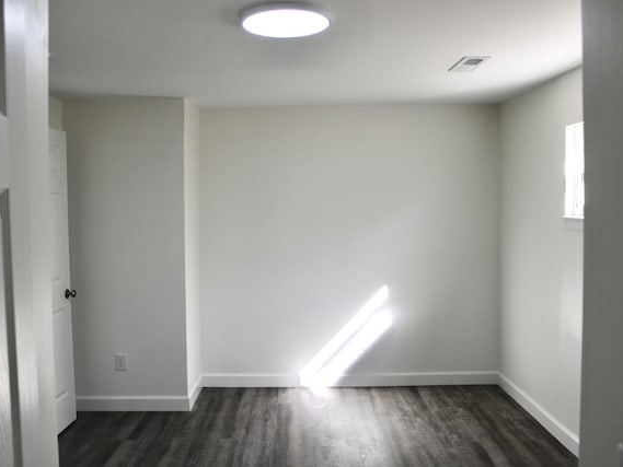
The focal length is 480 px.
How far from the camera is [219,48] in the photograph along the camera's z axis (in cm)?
245

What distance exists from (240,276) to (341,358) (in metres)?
1.12

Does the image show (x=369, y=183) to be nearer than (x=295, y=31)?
No

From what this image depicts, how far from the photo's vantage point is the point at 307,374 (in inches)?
164

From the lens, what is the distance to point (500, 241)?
161 inches

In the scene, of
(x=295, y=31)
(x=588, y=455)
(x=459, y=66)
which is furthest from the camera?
(x=459, y=66)

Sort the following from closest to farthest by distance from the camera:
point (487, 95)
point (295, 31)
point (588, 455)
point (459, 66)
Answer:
1. point (588, 455)
2. point (295, 31)
3. point (459, 66)
4. point (487, 95)

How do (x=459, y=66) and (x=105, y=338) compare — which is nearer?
(x=459, y=66)

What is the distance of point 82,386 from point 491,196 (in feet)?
11.9

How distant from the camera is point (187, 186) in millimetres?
3748

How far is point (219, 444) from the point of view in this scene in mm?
3176

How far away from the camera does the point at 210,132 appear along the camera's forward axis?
13.4ft

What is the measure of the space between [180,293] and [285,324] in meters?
0.95

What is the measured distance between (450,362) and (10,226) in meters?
3.93

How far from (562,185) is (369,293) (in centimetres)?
175

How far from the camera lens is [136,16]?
6.61 feet

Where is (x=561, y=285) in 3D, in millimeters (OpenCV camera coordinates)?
(1634, 344, 3119)

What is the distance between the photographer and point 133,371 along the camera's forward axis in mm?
3758

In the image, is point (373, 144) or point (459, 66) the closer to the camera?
point (459, 66)

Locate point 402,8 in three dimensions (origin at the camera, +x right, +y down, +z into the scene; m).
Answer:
(0.36, -0.90, 1.93)

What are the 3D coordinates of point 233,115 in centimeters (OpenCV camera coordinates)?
(-65, -99, 407)

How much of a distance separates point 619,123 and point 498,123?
3376 mm

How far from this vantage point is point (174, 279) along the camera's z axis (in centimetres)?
370
